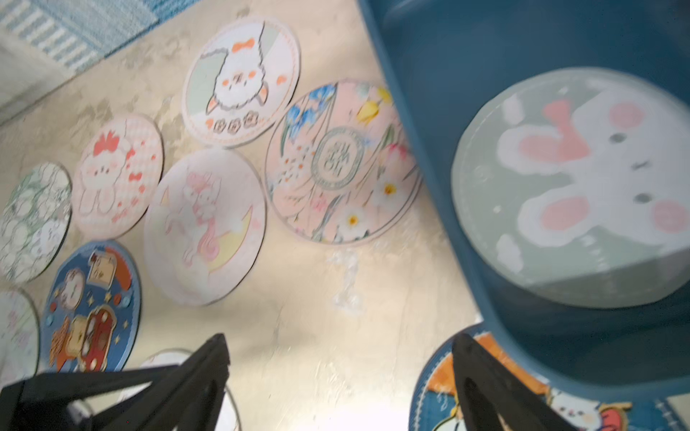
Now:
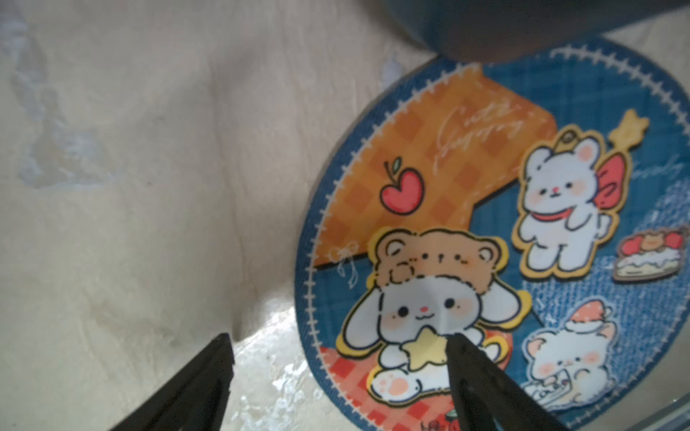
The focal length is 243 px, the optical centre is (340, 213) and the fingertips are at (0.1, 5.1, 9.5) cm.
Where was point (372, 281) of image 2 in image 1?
[453, 412]
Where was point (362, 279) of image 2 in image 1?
[449, 408]
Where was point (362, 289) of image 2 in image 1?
[447, 414]
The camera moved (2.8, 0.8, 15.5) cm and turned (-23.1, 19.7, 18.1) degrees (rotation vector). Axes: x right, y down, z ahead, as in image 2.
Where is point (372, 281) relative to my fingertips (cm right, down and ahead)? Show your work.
Same point in image 1: (453, 412)
Lens distortion: small, but non-square pixels can throw off triangulation
Estimated depth ≈ 9.9 cm
Right of the camera ≈ 1.3 cm
Down from the camera ≈ 2.6 cm
Offset = (right, down, depth) − fingertips = (1.3, 2.6, 9.9) − (0.1, 5.1, 9.5) = (1.2, -2.5, 0.4) cm
Between the fingers? no
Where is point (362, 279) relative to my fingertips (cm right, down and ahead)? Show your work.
Same point in image 1: (449, 408)
Lens distortion: small, but non-square pixels can throw off triangulation
Estimated depth ≈ 9.8 cm
Right of the camera ≈ 0.9 cm
Down from the camera ≈ 2.5 cm
Offset = (right, down, depth) − fingertips = (0.9, 2.5, 9.8) − (0.1, 5.1, 9.5) = (0.8, -2.6, 0.3) cm
Between the fingers? no
